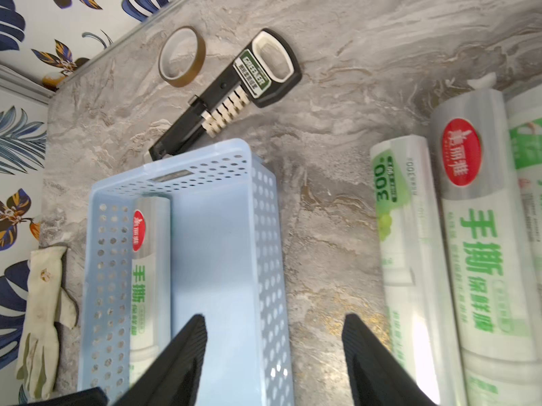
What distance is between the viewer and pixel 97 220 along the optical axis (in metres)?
0.340

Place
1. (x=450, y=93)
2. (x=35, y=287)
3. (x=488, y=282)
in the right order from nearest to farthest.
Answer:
(x=488, y=282)
(x=450, y=93)
(x=35, y=287)

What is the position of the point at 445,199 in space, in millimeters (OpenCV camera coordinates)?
(151, -3, 192)

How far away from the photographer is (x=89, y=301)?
31.4cm

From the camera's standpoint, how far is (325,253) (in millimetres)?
257

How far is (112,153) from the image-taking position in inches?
18.27

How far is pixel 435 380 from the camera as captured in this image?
16.9cm

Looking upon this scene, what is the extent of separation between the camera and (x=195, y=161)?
26.2 centimetres

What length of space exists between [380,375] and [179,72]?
47.6 centimetres

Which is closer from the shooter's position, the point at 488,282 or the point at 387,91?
the point at 488,282

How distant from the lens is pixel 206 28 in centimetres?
40.2

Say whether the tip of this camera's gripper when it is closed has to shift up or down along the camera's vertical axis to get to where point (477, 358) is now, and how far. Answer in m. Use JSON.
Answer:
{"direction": "down", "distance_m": 0.057}

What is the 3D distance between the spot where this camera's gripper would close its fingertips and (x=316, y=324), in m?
0.178

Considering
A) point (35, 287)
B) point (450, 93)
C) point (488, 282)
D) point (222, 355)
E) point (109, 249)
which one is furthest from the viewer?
point (35, 287)

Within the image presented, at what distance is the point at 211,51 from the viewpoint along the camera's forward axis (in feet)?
1.270

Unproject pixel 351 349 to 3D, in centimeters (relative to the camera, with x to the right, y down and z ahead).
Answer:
(3.1, 5.2, 8.7)

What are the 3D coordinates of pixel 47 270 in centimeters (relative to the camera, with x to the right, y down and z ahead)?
(-45.9, 13.0, 48.5)

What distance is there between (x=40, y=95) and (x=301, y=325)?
87.7 centimetres

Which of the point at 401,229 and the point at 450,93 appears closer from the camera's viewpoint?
the point at 401,229

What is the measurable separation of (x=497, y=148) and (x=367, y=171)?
0.105 m

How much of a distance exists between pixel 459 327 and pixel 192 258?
309 mm

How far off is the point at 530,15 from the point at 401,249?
24.6 centimetres

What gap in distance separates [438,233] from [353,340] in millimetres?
150

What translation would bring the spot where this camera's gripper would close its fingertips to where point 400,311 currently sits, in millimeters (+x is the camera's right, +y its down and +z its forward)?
(103, 33, 88)

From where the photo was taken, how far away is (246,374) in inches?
10.94

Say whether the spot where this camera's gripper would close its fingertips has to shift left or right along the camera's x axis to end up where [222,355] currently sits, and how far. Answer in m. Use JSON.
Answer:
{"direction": "left", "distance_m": 0.066}

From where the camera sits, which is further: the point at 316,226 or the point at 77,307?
the point at 77,307
